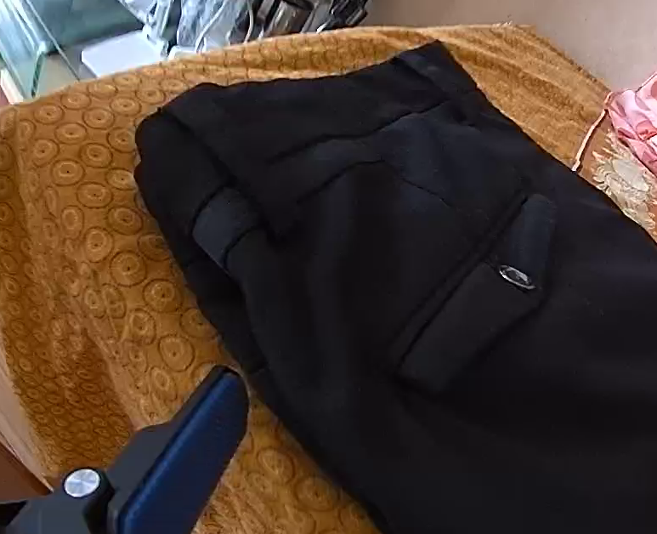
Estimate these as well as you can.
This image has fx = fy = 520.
how far is it the point at (588,359) to the point at (312,86)
Report lengths in cm. No need to be exact.
Answer: I get 15 centimetres.
What's the z-distance of the point at (312,86) from the camera? Report lengths in cm. No need to be exact.
Answer: It's roughly 20 centimetres from the lens.
How far back from the lens is the point at (132,479)? Report lengths in cm. No need to be exact.
Answer: It's 8 centimetres away.
What's the camera depth reading for the point at (588,359)? Report lengths in cm. No need to be exact.
Answer: Roughly 17 centimetres from the viewpoint.
Depth to the point at (272,503), please. Report lengths in cm. No need to be exact.
Answer: It's about 14 centimetres away.
